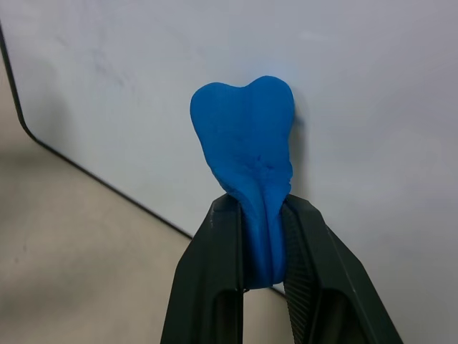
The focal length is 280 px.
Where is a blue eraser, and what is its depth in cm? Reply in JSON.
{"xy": [242, 123], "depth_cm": 9.4}
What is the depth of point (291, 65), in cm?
10.1
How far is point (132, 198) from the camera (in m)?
0.189
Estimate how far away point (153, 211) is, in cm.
18.8
